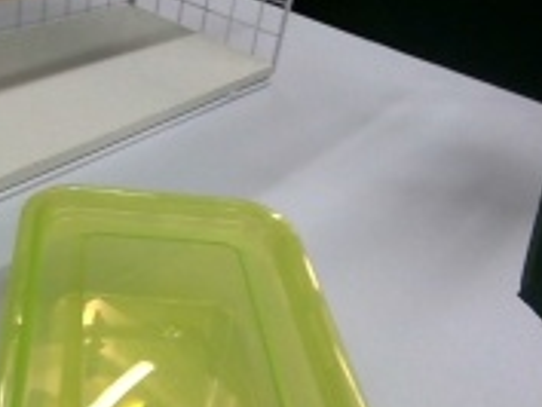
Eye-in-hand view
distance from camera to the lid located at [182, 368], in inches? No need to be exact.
10 in
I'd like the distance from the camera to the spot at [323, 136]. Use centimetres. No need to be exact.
47 cm
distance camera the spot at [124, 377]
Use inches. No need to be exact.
10 in
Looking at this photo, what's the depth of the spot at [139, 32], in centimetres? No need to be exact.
52 cm
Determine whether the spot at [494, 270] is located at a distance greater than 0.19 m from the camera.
Yes
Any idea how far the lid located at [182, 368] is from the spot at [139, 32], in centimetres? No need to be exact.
34 cm
